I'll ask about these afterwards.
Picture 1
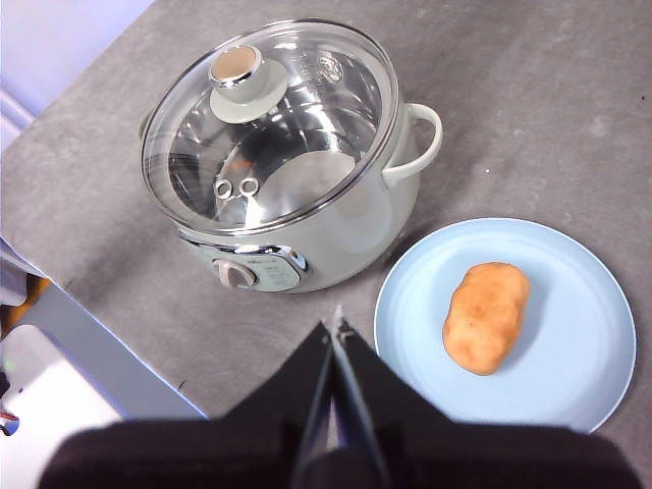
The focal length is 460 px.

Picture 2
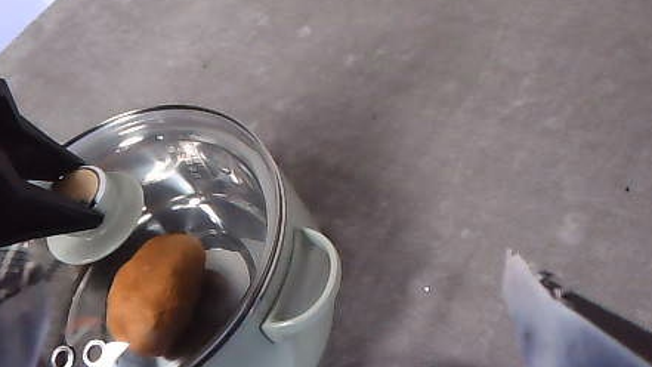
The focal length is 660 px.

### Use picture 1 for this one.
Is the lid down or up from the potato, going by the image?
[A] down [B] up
B

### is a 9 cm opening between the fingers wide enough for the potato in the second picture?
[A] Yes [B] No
A

